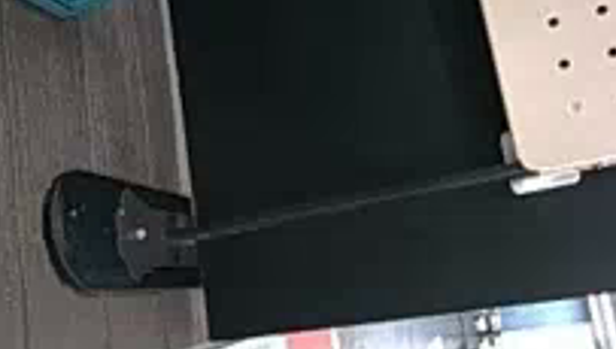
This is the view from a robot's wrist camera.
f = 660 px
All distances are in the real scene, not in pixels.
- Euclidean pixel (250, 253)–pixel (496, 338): 4660 mm
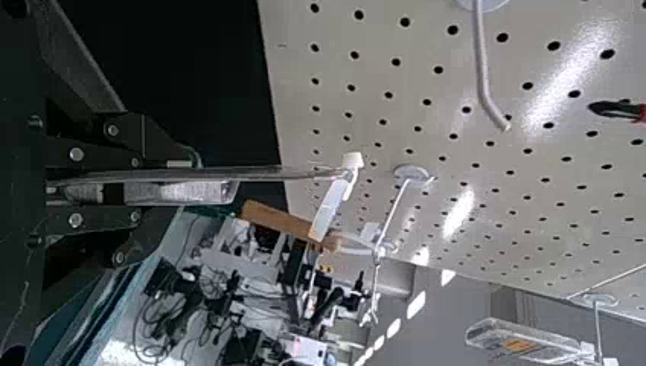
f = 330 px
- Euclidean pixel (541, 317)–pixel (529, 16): 3066 mm
